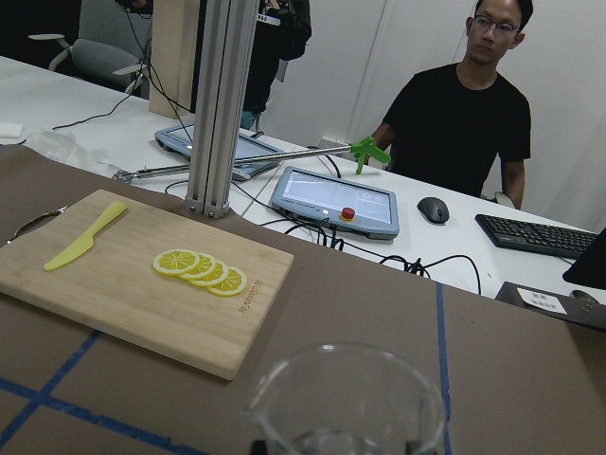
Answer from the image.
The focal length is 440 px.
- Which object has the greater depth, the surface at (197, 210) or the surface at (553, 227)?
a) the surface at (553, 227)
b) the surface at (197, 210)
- a) the surface at (553, 227)
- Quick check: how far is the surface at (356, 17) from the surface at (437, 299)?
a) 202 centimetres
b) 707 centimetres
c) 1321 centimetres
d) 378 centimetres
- a) 202 centimetres
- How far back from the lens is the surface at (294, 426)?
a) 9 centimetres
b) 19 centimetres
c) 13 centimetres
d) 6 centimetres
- b) 19 centimetres
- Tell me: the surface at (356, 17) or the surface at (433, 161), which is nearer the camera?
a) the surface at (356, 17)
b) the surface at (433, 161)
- b) the surface at (433, 161)
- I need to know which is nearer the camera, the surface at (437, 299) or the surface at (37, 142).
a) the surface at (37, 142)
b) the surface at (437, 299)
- b) the surface at (437, 299)
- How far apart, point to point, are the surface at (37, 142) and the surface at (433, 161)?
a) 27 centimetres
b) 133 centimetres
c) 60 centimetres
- b) 133 centimetres
